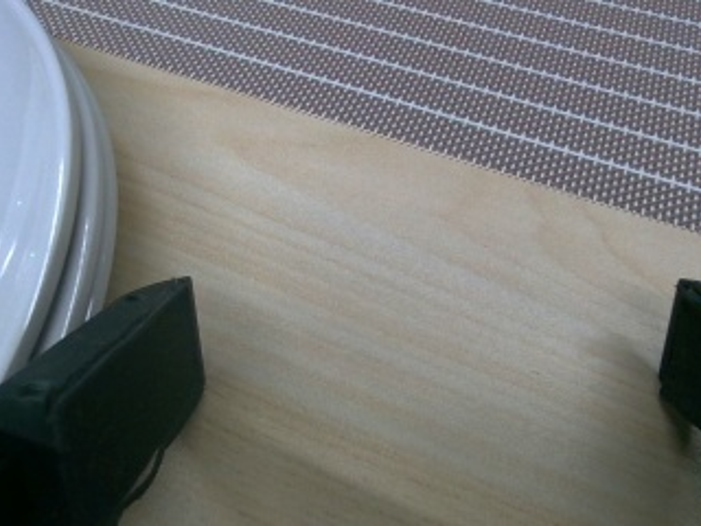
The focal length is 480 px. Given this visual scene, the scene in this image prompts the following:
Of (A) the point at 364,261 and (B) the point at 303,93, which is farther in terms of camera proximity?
(B) the point at 303,93

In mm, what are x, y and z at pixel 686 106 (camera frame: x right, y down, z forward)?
(92, -43, 123)

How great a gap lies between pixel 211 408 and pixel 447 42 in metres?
0.118

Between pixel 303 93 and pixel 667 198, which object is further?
pixel 303 93

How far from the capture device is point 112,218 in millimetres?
98

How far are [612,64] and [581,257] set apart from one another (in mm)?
66

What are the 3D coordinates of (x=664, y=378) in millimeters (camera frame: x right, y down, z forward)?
(62, 23, 89)

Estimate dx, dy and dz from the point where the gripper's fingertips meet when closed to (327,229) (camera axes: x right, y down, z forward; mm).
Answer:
(-23, -14, 3)

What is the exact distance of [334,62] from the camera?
0.455 feet

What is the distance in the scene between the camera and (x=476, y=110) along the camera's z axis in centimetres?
12.7

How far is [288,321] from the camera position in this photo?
10.4cm

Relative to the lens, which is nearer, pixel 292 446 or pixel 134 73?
pixel 292 446

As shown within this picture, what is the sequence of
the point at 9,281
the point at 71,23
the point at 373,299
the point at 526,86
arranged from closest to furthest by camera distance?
the point at 9,281
the point at 373,299
the point at 526,86
the point at 71,23

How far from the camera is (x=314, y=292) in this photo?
0.350 ft

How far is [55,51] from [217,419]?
8.4 centimetres

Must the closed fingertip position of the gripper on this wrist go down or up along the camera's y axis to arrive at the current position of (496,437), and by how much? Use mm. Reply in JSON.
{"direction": "down", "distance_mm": 27}

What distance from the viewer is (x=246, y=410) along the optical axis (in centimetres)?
9.6

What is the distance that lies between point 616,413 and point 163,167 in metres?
0.119

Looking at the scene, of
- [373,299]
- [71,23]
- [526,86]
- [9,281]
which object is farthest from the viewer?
[71,23]

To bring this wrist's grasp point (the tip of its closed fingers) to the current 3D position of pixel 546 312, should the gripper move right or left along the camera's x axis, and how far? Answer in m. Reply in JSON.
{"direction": "right", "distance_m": 0.025}

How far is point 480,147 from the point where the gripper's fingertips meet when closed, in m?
0.041

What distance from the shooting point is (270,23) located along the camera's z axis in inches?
5.84

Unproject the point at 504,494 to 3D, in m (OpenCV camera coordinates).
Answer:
(0.028, 0.043, 0.085)

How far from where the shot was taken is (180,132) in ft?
0.429

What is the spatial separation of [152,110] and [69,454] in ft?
0.340

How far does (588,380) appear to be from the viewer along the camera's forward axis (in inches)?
3.67

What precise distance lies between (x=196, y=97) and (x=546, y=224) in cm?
10.0
